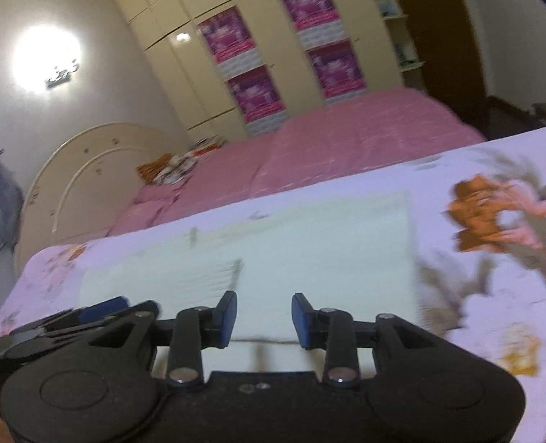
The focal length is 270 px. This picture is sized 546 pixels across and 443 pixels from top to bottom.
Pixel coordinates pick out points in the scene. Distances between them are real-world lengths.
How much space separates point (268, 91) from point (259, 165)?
46.76 inches

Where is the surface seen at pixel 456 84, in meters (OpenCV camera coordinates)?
(1.972, -1.510, 2.127)

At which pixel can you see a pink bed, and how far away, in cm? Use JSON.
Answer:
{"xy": [342, 149], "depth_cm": 104.9}

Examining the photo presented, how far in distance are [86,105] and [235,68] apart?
125.9 centimetres

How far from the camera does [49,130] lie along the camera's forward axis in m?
1.117

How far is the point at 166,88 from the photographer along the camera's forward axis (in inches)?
86.67

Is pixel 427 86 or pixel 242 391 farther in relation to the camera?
pixel 427 86

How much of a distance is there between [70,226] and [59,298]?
1.004 metres

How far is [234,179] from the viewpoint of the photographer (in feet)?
4.366

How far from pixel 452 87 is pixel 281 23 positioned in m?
1.893

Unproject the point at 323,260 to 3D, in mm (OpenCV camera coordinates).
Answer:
(45, 34, 235)

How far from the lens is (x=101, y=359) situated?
5.2 cm

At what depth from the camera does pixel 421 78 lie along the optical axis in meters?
2.192

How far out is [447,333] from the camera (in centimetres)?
13.9

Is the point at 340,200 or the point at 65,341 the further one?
the point at 340,200

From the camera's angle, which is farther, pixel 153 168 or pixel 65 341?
pixel 153 168

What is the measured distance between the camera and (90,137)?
137.1 cm

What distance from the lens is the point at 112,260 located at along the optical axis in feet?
1.401
